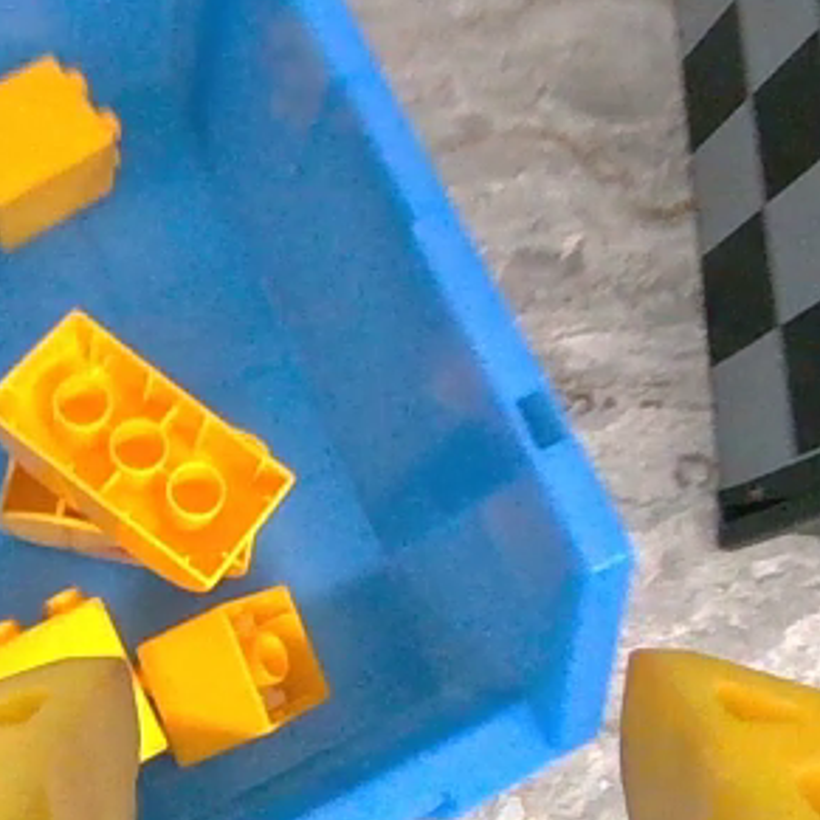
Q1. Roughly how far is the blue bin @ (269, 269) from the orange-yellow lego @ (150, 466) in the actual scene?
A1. Approximately 99 millimetres

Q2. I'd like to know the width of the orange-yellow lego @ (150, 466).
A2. Approximately 33 millimetres

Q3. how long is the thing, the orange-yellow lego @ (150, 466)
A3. Approximately 64 millimetres

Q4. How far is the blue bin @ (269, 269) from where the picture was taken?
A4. Approximately 324 millimetres

